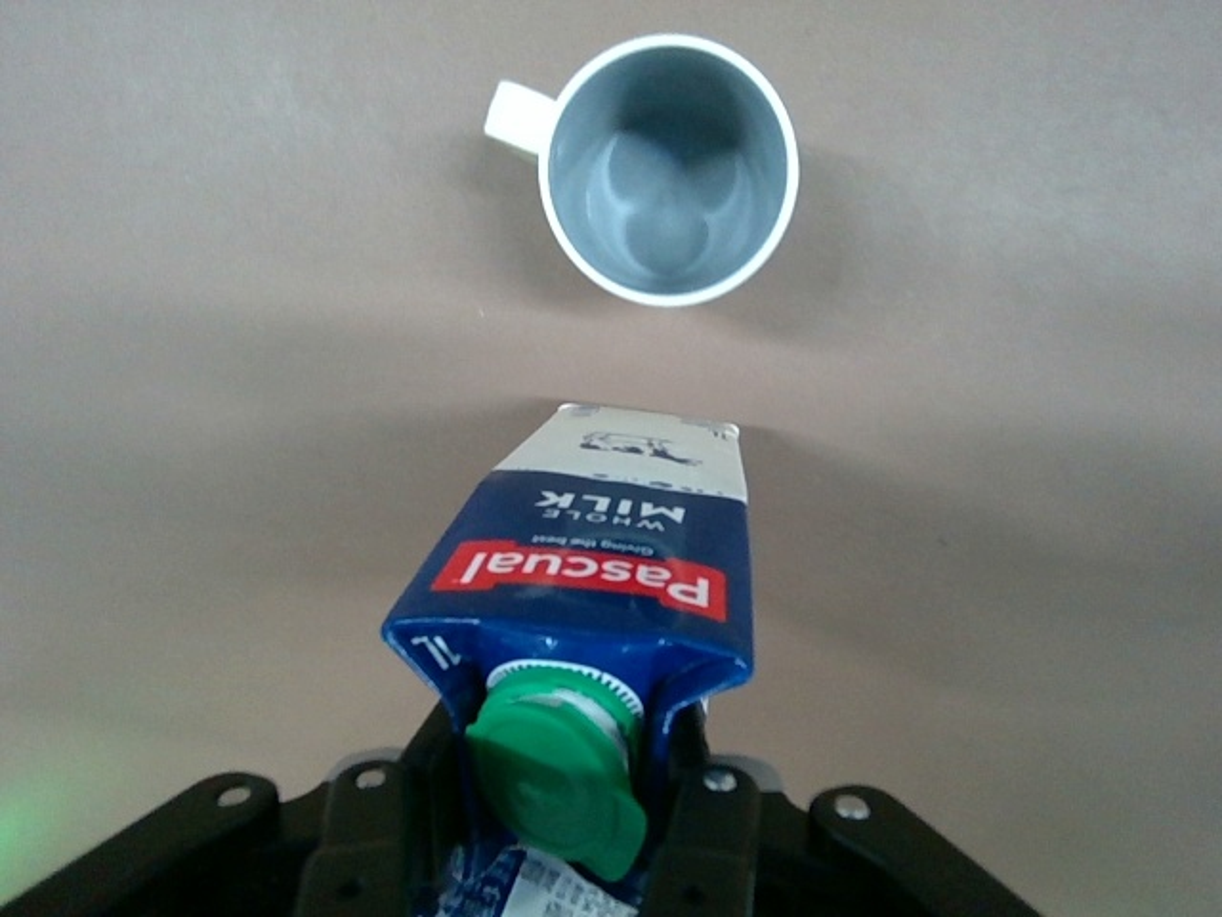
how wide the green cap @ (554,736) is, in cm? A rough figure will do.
3 cm
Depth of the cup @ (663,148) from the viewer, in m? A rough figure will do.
0.32 m
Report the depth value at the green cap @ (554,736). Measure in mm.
123 mm
